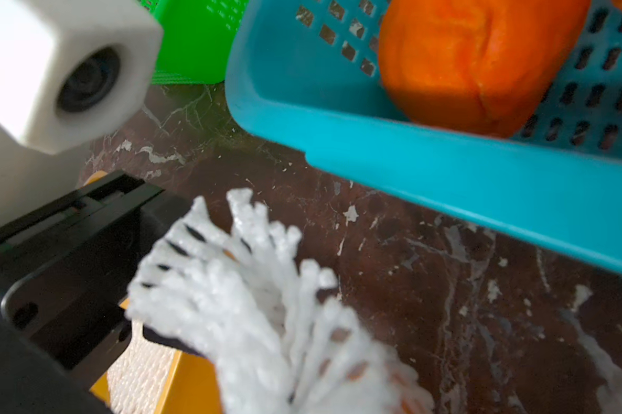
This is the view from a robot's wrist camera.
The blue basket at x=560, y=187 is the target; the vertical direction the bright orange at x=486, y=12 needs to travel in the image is down.
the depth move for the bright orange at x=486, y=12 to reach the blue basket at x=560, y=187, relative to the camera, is closer
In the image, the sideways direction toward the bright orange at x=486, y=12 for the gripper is right.
